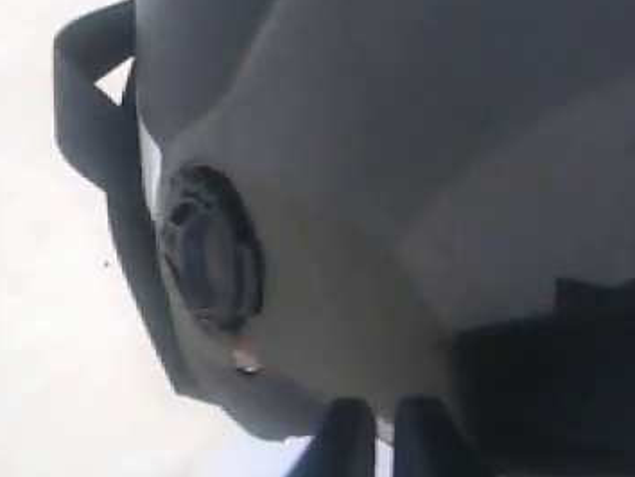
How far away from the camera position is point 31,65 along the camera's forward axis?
0.619 m

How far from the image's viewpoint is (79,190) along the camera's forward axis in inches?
22.26

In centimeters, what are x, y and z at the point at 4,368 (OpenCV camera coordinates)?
(-16.8, 7.1, 49.3)

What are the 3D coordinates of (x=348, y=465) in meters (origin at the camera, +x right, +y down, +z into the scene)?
(0.003, 0.024, 0.094)

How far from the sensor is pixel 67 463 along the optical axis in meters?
0.467

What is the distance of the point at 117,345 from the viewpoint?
20.01 inches

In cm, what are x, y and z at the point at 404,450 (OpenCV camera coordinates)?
(1.0, 2.5, 10.3)

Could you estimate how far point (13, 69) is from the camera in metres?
0.615

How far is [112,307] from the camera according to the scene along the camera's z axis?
522 millimetres

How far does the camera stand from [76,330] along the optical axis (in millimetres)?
510

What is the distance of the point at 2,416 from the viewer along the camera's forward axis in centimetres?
47.7

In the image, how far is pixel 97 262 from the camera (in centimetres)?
53.8
